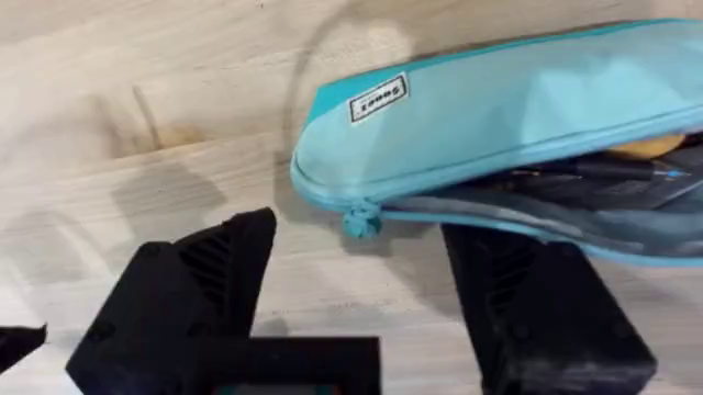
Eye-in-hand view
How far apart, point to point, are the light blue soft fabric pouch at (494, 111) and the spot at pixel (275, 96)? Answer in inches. 5.8 inches
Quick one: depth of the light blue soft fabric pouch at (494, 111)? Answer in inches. 6.6 inches
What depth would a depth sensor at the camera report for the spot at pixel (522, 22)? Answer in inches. 8.9 inches
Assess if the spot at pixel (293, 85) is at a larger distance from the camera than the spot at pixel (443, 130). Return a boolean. True
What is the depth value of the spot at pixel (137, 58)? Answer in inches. 10.5 inches
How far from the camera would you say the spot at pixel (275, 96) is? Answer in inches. 10.2 inches
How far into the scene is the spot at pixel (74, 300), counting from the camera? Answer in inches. 13.4 inches
